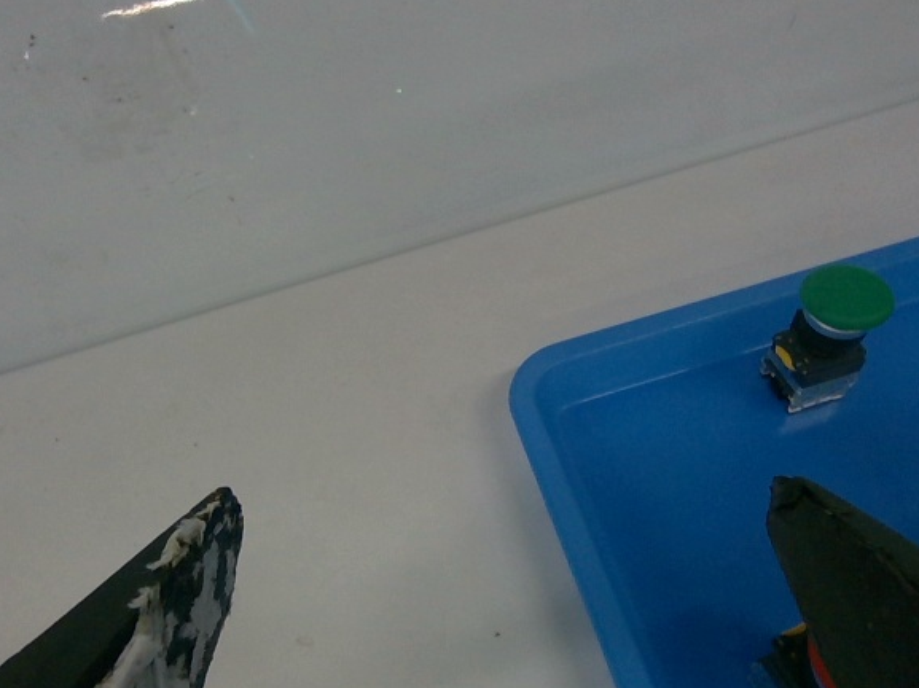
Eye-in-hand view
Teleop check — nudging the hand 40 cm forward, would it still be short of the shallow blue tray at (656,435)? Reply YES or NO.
NO
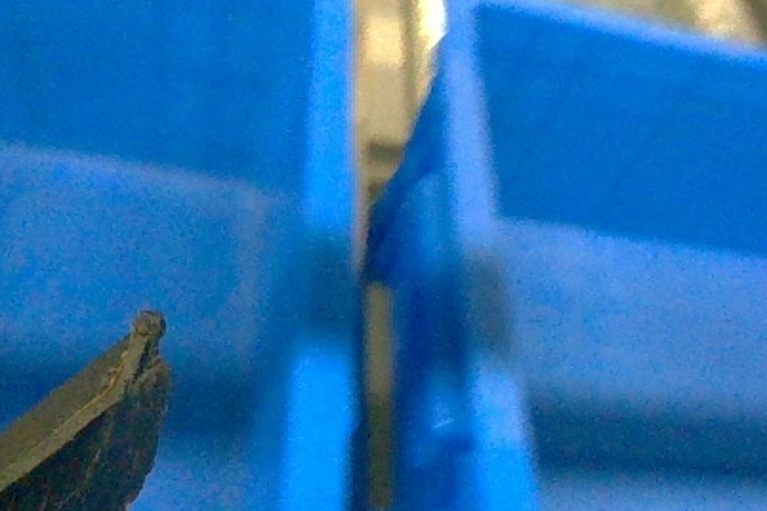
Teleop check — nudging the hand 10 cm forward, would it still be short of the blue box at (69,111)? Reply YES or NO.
YES
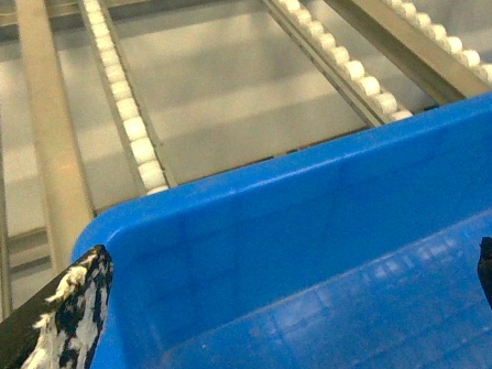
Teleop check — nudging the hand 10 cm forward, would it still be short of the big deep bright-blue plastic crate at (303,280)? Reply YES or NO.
YES
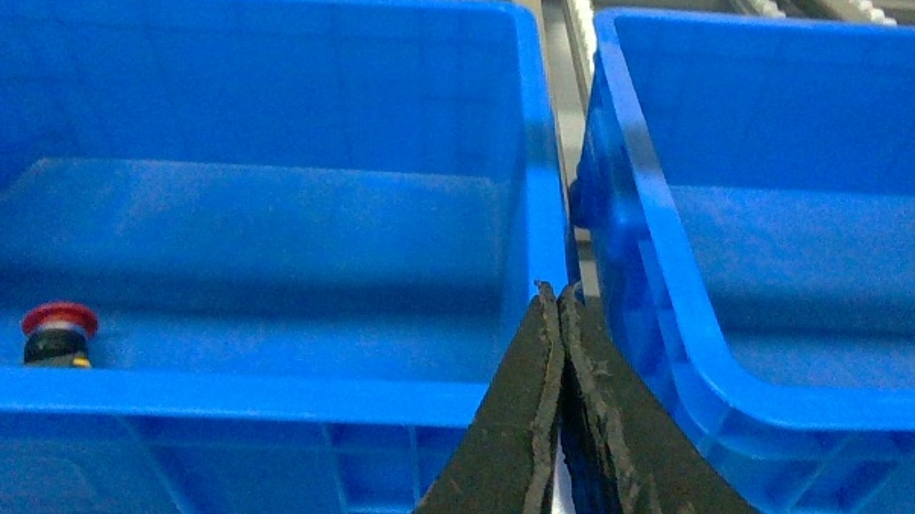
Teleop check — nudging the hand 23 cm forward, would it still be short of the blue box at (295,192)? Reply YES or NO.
YES
